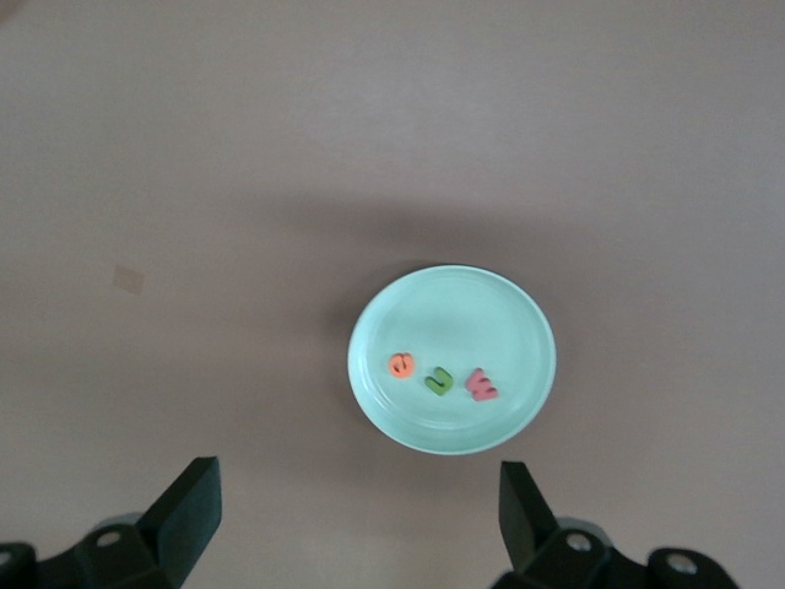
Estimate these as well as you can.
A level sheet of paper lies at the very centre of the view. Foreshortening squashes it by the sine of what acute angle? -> Approximately 74°
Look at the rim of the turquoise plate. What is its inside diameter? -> Approximately 18.9 cm
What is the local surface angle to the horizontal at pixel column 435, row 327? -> Approximately 1°
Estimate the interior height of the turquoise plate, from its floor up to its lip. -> Approximately 2.2 cm
